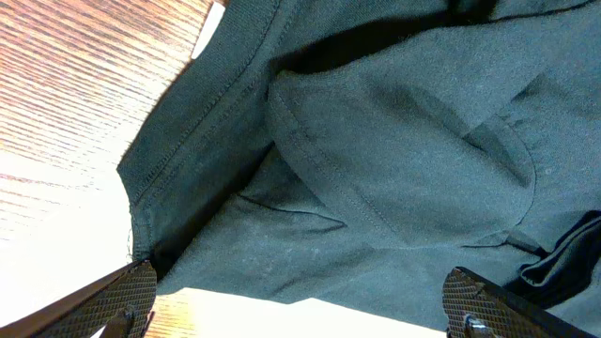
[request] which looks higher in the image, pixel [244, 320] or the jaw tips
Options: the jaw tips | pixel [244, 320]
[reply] the jaw tips
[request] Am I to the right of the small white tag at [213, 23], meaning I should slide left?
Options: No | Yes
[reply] Yes
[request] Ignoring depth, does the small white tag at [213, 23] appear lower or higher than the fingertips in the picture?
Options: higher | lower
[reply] higher
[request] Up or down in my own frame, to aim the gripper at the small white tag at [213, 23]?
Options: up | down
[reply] up
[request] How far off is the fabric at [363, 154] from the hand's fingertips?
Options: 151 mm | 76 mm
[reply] 76 mm
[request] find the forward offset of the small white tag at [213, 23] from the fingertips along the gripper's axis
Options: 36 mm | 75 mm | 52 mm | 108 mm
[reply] 75 mm
